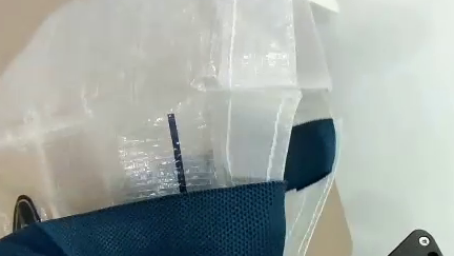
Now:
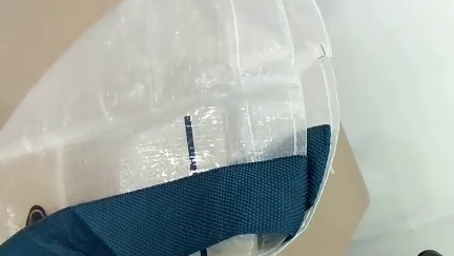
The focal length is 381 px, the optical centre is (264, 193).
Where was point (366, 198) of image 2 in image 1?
[351, 250]
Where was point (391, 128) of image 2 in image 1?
[381, 186]
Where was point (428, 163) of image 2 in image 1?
[414, 223]
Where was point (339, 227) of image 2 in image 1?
out of view
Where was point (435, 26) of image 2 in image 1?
[433, 90]
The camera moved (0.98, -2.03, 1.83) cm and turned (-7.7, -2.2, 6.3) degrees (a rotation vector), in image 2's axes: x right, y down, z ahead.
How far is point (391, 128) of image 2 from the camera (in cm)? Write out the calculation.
In image 1: (381, 186)
Lens distortion: too large to triangulate
Estimated depth ≈ 120.0 cm
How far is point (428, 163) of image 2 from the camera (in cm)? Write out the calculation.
In image 1: (414, 223)
Lens distortion: too large to triangulate
Estimated depth ≈ 115.2 cm
